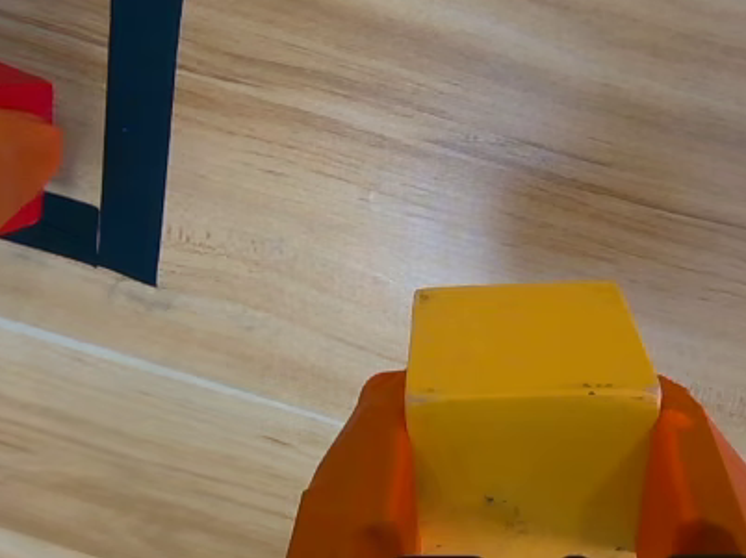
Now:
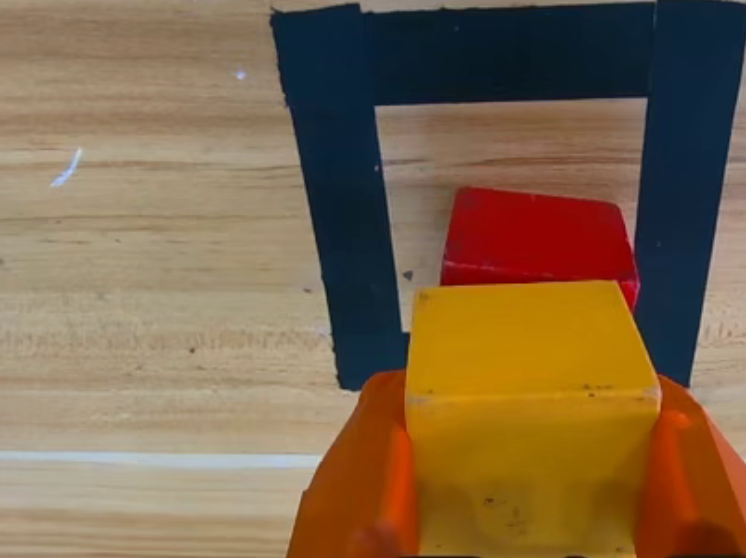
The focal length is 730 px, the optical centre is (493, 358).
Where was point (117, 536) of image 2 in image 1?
out of view
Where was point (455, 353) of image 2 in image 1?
moved
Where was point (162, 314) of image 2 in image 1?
out of view
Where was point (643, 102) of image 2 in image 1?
out of view
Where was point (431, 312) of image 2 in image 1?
moved
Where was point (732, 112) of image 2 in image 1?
[178, 22]
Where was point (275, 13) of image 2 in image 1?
out of view
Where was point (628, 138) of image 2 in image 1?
[97, 21]
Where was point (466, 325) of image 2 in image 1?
moved
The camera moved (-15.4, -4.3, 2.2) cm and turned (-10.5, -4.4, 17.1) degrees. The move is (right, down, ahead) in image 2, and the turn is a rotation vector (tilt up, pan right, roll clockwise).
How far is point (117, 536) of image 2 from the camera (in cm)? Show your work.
In image 1: out of view, so can't triangulate
Depth by eye ≈ 26.0 cm
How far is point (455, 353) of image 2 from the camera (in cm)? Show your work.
In image 1: it moved, so can't triangulate
Depth by eye ≈ 12.6 cm
